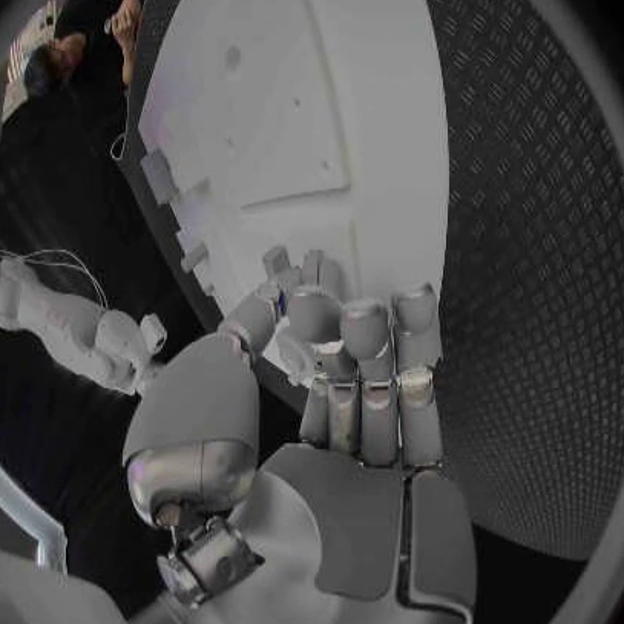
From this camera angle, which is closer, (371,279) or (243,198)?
(371,279)

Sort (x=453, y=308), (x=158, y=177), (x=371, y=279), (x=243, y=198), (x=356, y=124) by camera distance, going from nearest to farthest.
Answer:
(x=356, y=124), (x=453, y=308), (x=371, y=279), (x=243, y=198), (x=158, y=177)

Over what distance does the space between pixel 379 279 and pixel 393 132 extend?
0.069 m

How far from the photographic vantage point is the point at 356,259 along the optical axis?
0.416 ft

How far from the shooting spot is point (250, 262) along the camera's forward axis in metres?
0.206

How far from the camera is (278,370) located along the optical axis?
1.215 feet

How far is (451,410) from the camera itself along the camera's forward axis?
14.6 cm

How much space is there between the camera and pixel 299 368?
0.238 meters

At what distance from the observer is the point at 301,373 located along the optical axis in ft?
0.810

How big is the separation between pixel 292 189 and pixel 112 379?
0.362 metres

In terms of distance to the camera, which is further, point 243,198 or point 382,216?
point 243,198

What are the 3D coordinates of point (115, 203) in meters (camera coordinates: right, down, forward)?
(-0.643, -0.308, 0.471)

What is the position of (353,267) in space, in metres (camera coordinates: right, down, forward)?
(0.025, -0.022, 0.126)

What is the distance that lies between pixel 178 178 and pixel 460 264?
0.265 meters

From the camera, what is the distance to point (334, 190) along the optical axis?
113 millimetres

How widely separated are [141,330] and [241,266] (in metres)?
0.232

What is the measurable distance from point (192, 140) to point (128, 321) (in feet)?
0.875

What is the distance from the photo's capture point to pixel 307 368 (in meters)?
0.238

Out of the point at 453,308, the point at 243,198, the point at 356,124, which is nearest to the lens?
the point at 356,124

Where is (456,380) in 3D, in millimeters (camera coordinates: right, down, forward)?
(106, 38, 131)

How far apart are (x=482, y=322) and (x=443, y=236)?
0.048 m

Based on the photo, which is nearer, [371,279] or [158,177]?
[371,279]

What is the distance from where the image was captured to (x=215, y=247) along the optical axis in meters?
0.233
